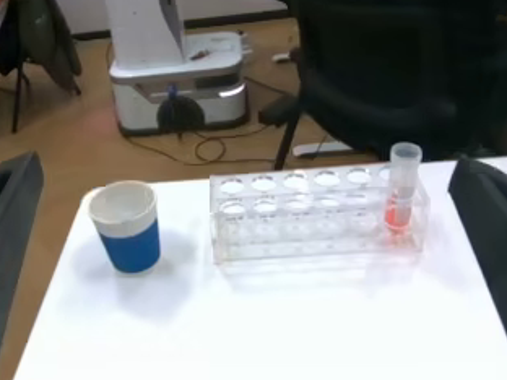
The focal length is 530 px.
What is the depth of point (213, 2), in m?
3.46
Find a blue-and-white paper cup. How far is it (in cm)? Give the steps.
Pixel: (124, 215)
Edge pixels: (120, 182), (129, 273)
Size in pixels = √((129 − 120)² + (273 − 182)²) = 91 px
Real size ≈ 10.5 cm
Distance = focal length × real size ÷ size in pixels = 530 × 10.5 ÷ 91 = 61.2 cm
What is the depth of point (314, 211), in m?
0.61
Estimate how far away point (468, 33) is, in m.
1.06
